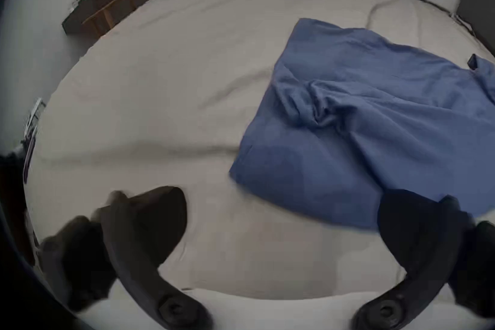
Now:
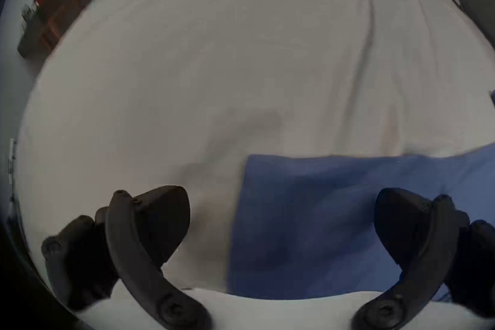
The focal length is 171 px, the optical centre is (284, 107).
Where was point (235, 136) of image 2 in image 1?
[276, 69]
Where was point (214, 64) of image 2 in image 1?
[266, 42]
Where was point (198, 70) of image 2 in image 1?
[257, 44]
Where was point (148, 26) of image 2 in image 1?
[219, 23]
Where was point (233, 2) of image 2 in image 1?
[277, 16]
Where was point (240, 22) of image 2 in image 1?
[282, 26]
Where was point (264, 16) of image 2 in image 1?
[297, 24]
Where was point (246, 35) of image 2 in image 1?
[285, 32]
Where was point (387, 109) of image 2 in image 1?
[371, 71]
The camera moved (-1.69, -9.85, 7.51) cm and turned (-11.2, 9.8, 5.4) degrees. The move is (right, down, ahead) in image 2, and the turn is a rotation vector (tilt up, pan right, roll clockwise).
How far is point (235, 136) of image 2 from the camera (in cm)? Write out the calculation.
Same point in image 1: (276, 69)
Lens distortion: small
With the camera's turn undone = (276, 69) rotated by (11.2, -9.8, -5.4) degrees = (239, 33)
Shift in y = 33 - 136 = -103 px
Pixels from centre = 33 - 107 = -74 px
Depth = (focal length * move down - pixels from centre * move ahead) / shift = (171 * (-9.85) - (-74) * 7.51) / (-103) = (-1684.35 - (-555.74)) / (-103) = -1128.61 / (-103) = 11.0 cm
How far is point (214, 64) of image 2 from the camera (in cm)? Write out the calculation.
Same point in image 1: (266, 42)
Lens distortion: too large to triangulate
Estimated depth ≈ 13.5 cm
